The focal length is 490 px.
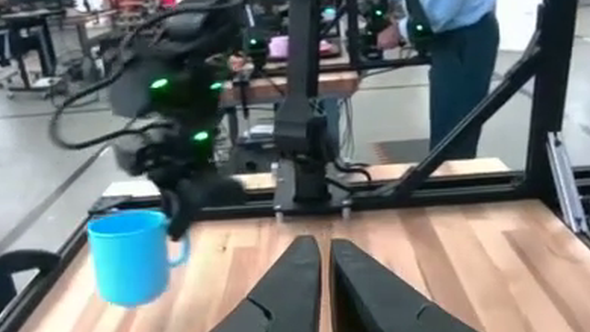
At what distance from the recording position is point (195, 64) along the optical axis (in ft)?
1.724

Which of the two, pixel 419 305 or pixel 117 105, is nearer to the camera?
pixel 419 305

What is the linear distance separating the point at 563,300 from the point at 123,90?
534 mm

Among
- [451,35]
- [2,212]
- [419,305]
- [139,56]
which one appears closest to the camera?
[419,305]

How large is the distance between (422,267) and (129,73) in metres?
0.426

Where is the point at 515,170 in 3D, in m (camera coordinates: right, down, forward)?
(0.374, 0.008, 0.840)

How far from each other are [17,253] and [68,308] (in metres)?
0.121

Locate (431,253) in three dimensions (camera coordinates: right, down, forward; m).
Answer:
(0.185, 0.119, 0.665)

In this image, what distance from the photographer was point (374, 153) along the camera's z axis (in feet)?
10.181

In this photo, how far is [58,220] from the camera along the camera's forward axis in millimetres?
2833

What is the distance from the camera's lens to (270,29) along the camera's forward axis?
6.735 ft

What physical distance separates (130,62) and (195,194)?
15.1 cm

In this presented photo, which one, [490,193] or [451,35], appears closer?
[490,193]

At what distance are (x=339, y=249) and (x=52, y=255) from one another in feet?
2.251

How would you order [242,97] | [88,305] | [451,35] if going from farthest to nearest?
[242,97]
[451,35]
[88,305]

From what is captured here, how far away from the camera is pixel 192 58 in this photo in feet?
1.704

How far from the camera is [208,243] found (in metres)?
0.739

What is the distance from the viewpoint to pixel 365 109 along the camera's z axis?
3.981m

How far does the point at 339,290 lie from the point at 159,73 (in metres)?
0.455

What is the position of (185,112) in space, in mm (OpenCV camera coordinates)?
(-120, -58, 535)

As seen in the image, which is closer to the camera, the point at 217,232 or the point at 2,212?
the point at 217,232

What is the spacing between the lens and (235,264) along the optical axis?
2.228ft

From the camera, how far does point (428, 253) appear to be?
2.182 ft
